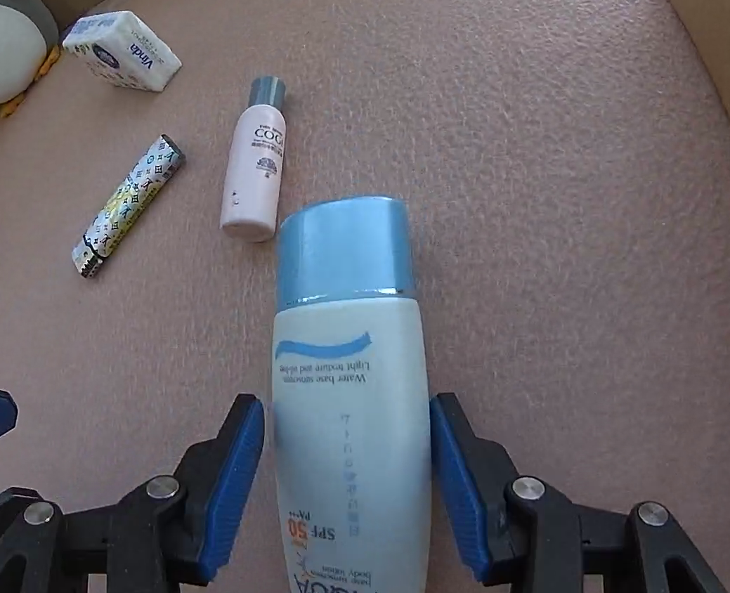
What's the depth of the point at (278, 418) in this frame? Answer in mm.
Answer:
about 113 mm
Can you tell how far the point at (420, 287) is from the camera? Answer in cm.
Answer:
about 13.5 cm
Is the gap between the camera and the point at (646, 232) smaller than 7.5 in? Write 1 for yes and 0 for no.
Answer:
1
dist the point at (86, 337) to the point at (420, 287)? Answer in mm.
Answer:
about 165 mm
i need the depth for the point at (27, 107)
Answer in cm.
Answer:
about 30.6 cm
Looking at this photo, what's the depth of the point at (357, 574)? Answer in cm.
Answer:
about 9.7 cm
